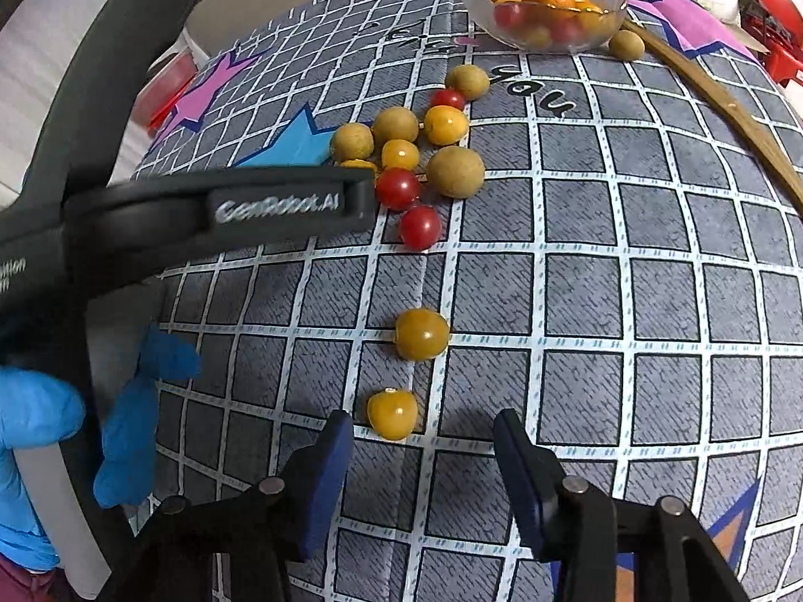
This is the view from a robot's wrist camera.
If you use the yellow fruit at pixel (444, 123) as a reference, is the light-blue star on the left or the right in the photo?
left
is the yellow cherry tomato at pixel (391, 408) more than 2 inches across
(yes/no)
no
Up or down in the image: which way must the yellow cherry tomato at pixel (391, 408) move to reach the light-blue star?
up
In camera-relative terms, what left/right, up/down and forward/back movement carries the yellow cherry tomato at pixel (391, 408) to the position of the yellow fruit at pixel (444, 123)? Use inches. Use signs: + is right and up and forward.
0.9, 5.5, 1.2
For the light-blue star to reach the yellow cherry tomato at pixel (391, 408), which depth direction relative to the camera is needed: farther or closer?
closer
